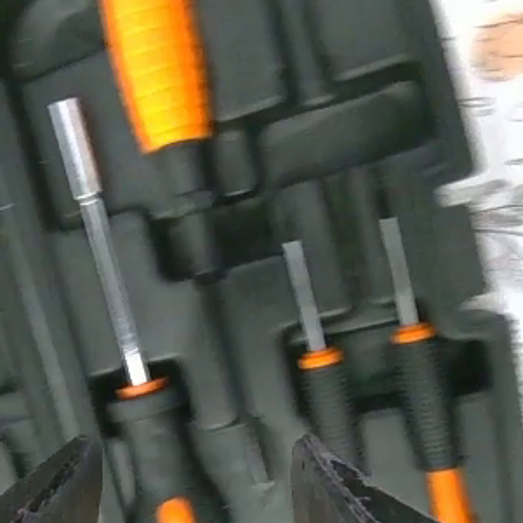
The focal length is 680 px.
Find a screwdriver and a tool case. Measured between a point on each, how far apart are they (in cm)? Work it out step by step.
Screwdriver: pixel (428, 402), depth: about 21.1 cm
Tool case: pixel (336, 119), depth: about 21.1 cm
Offset in the image plane: about 9.3 cm
Depth offset = 21.1 - 21.1 = 0.0 cm
Straight-line distance = sqrt(offset in the image plane^2 + depth offset^2) = sqrt(9.3^2 + 0.0^2) = 9.3 cm
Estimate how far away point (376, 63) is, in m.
0.196
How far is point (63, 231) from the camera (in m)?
0.236
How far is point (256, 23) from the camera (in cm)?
20.3
